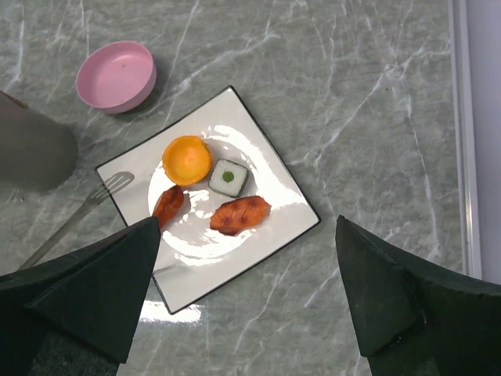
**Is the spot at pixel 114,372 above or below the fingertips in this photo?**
Below.

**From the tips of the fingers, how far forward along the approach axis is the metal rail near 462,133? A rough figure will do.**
23 centimeters.

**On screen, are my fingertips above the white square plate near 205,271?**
Yes.

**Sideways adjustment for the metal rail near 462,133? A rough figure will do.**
Right by 27 centimeters.

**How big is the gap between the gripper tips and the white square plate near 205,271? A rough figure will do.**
25 centimeters.

